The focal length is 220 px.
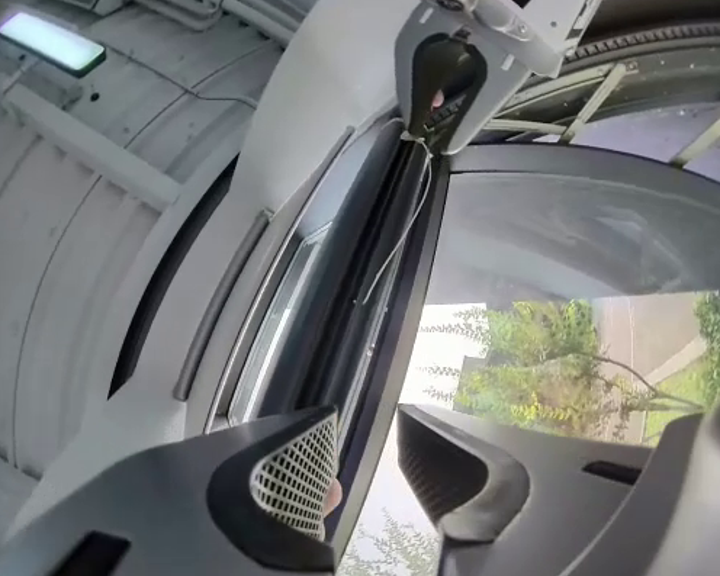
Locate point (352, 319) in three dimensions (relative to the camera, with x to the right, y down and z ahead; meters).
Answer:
(-0.008, 0.030, 0.204)

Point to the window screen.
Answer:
(386, 274)

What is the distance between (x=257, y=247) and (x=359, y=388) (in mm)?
757

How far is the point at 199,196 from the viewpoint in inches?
32.65

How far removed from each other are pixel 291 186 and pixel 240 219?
11.63 inches

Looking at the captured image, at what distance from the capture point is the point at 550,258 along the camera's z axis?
22.6 cm

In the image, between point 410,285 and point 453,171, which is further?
point 453,171

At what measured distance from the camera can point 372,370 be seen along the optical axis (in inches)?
8.54

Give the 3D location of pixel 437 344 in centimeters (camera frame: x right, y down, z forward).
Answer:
(9.1, 6.7, 24.3)

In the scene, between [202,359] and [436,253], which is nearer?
[436,253]

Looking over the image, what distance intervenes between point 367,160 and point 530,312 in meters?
0.30

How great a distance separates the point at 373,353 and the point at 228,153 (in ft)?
3.92

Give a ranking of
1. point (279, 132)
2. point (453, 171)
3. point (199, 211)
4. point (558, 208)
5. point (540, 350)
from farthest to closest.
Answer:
point (199, 211) > point (279, 132) > point (453, 171) > point (558, 208) > point (540, 350)

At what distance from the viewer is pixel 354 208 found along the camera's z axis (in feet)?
0.86

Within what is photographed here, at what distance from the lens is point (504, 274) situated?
0.25 m

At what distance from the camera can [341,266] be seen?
0.23 meters

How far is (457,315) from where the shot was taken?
0.817 ft

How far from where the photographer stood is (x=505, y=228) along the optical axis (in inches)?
10.77
